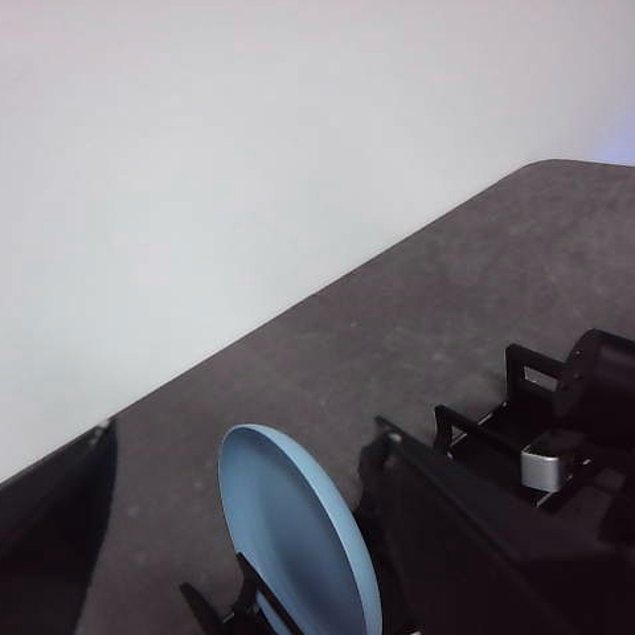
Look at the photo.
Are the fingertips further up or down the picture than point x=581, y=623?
up
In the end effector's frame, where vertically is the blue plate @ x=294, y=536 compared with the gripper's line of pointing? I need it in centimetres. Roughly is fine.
down by 27
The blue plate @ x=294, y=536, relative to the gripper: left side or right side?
right
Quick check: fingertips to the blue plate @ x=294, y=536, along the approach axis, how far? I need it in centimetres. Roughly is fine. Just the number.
28
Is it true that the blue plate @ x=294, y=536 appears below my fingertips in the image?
yes
